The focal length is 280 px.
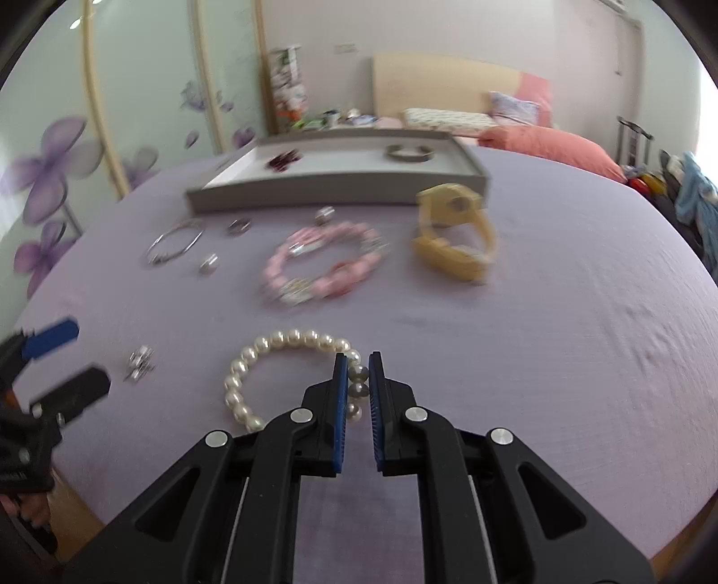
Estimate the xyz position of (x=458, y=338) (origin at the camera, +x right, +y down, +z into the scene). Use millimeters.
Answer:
(55, 25, 145)

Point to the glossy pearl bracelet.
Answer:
[251,373]

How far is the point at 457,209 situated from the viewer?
202 millimetres

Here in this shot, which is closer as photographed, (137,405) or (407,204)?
(137,405)

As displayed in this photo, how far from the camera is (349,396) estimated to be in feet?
0.390

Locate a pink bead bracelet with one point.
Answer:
(323, 265)

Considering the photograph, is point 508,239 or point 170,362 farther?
point 508,239

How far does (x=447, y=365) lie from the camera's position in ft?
0.438

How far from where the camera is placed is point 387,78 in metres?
1.637

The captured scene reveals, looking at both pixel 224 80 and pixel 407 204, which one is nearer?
pixel 407 204

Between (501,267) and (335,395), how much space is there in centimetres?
15.7

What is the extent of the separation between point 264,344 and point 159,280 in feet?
0.467

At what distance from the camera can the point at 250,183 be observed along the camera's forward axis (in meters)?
0.244

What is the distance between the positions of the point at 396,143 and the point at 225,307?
1.147ft

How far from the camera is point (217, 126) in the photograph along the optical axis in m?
1.275

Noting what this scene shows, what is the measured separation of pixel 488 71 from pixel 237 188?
7.510ft

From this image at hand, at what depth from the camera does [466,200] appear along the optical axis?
0.632 feet

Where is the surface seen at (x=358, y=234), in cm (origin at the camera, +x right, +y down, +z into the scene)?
(0.0, -4.5, 21.2)

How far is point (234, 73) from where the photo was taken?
4.225 feet

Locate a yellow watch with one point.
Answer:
[453, 243]
